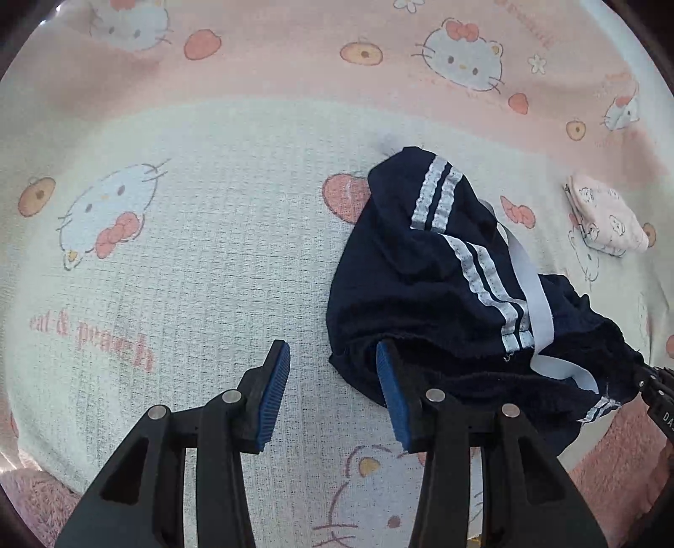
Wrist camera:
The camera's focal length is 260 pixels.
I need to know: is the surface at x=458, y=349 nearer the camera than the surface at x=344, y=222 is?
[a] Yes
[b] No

a

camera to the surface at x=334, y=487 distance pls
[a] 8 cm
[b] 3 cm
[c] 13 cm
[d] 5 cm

c

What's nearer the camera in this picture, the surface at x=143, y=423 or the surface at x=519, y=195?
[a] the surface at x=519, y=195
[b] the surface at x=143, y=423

b

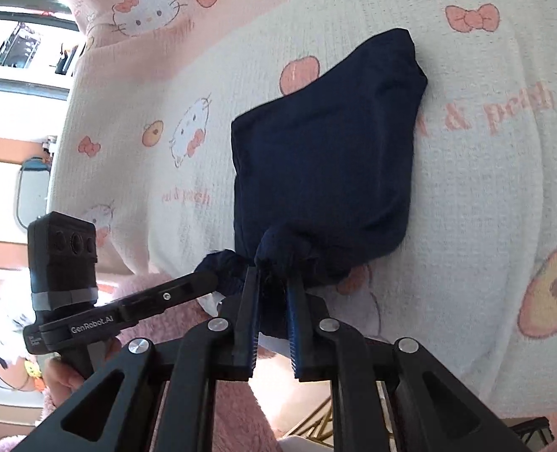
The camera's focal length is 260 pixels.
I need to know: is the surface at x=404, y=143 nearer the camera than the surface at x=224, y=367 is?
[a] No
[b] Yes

a

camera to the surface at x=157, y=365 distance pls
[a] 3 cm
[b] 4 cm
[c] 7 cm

c

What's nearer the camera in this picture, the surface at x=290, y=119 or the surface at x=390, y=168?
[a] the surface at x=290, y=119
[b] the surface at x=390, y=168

b

